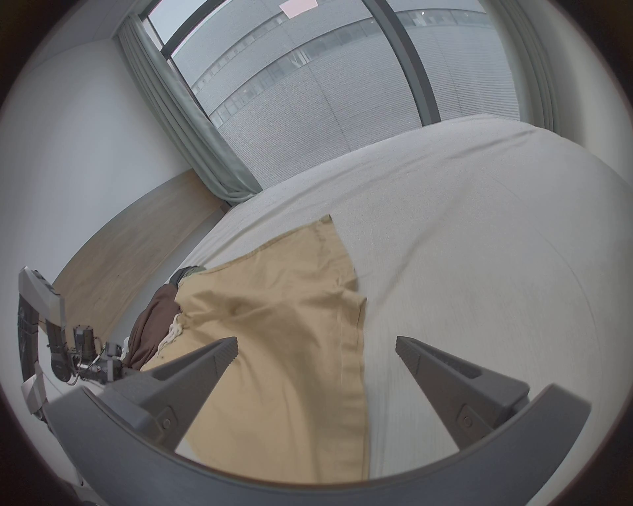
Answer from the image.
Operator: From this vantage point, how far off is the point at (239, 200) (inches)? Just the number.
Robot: 48
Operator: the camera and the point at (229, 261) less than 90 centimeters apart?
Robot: yes
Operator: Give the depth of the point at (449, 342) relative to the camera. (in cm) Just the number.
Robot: 11
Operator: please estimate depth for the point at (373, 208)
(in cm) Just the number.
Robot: 33
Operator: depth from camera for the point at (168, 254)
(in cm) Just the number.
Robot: 83
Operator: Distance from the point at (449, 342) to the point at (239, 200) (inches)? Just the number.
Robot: 55
